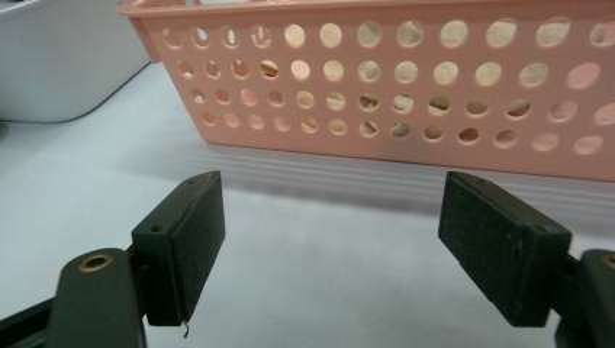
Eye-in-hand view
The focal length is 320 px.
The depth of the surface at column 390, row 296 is 12 cm.
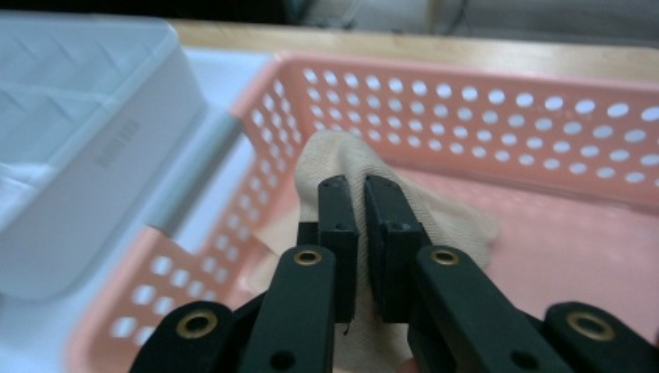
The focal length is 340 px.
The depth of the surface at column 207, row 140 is 19 cm.
